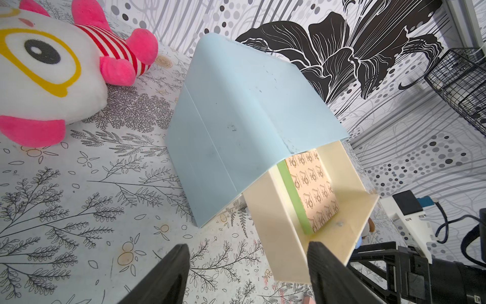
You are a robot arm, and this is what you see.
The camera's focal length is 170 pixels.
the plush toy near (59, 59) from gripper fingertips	231 mm.
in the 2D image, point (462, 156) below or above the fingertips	Above.
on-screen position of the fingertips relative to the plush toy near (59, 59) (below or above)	Below.
